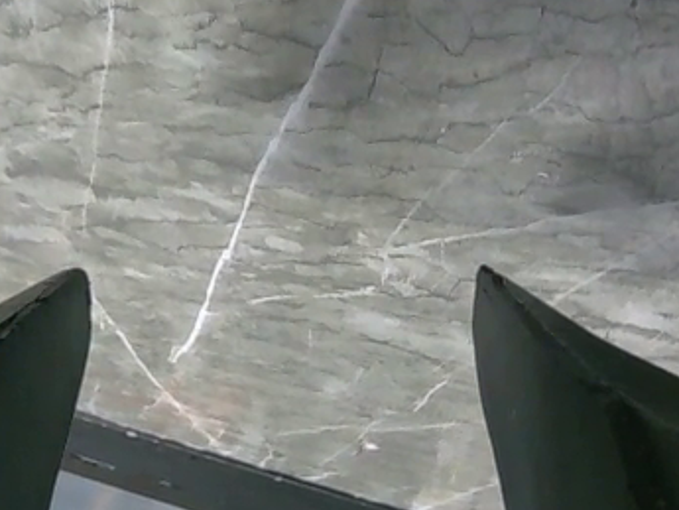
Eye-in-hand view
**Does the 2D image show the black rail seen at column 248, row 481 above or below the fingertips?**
In the 2D image, the black rail seen at column 248, row 481 is below the fingertips.

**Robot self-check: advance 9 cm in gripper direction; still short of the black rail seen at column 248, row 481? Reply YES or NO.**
NO

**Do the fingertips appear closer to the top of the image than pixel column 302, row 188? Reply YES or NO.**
NO.

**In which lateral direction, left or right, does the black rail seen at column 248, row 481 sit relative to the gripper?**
Left, judging by the image.

